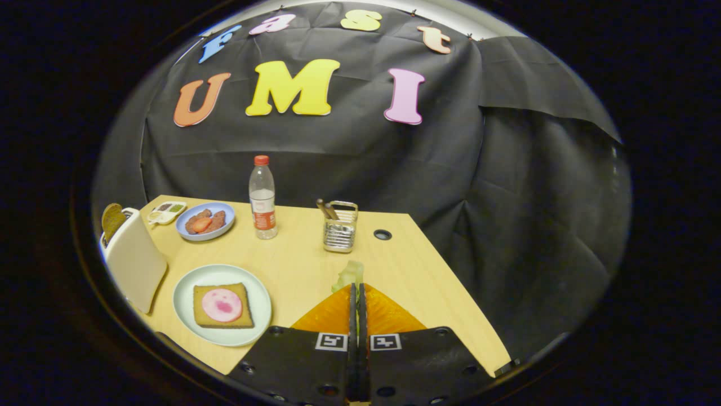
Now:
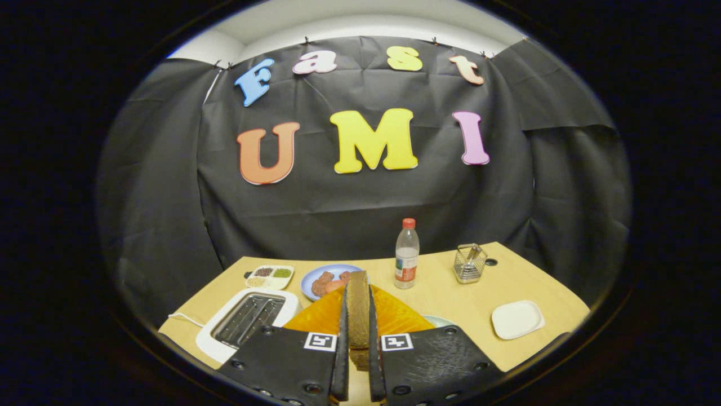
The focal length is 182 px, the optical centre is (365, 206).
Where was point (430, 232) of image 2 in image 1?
[331, 187]
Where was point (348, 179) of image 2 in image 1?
[257, 121]
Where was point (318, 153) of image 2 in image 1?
[237, 98]
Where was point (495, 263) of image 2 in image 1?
[389, 237]
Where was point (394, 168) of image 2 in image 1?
[303, 113]
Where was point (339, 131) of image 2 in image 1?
[259, 78]
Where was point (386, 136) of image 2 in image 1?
[302, 83]
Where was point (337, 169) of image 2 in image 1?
[247, 112]
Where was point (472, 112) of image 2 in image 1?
[415, 72]
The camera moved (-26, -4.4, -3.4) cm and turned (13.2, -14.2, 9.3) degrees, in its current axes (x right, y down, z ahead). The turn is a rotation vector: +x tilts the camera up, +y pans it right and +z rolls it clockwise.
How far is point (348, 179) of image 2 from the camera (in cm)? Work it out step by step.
Match in image 1: (257, 121)
Lens distortion: too large to triangulate
Estimated depth ≈ 73.7 cm
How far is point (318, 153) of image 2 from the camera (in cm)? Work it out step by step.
Match in image 1: (237, 98)
Lens distortion: too large to triangulate
Estimated depth ≈ 71.2 cm
